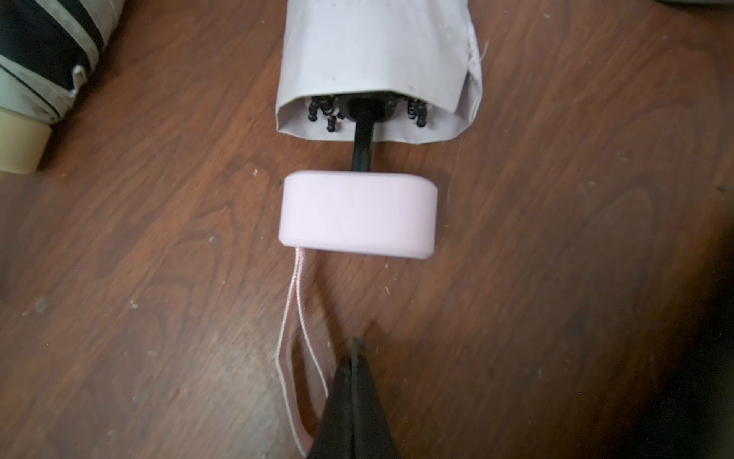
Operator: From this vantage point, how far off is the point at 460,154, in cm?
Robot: It's roughly 10.6 centimetres from the lens.
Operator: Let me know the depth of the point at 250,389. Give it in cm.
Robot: That's 9.9 centimetres.
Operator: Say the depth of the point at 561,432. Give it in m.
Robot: That's 0.088 metres.
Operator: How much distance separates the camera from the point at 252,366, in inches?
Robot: 4.0 inches from the camera.
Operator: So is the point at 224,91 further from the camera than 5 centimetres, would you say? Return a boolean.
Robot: true
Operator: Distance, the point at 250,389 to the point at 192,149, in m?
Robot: Around 0.101 metres.
